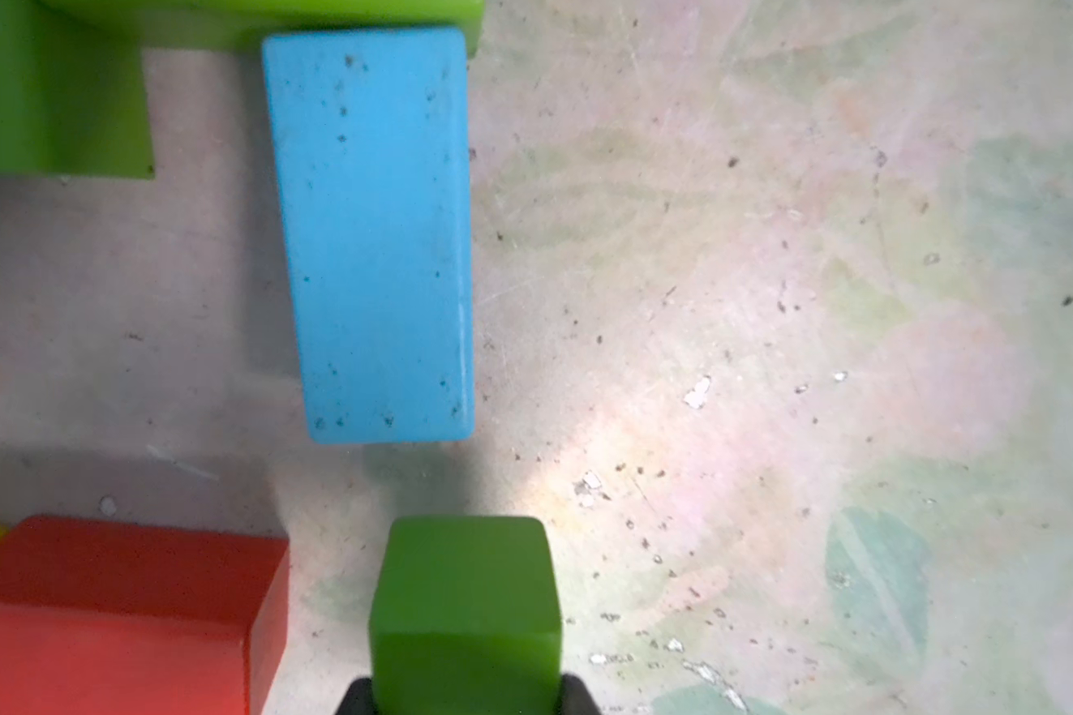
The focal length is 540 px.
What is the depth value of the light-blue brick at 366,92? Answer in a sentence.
The depth of the light-blue brick at 366,92 is 0.074 meters.

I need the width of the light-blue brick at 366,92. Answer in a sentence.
A grasp on the light-blue brick at 366,92 requires a jaw opening of about 0.027 meters.

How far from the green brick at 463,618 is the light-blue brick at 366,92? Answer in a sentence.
The light-blue brick at 366,92 and the green brick at 463,618 are 0.072 meters apart.

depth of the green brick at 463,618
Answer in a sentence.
Relative to the camera, the green brick at 463,618 sits at a depth of 0.082 meters.

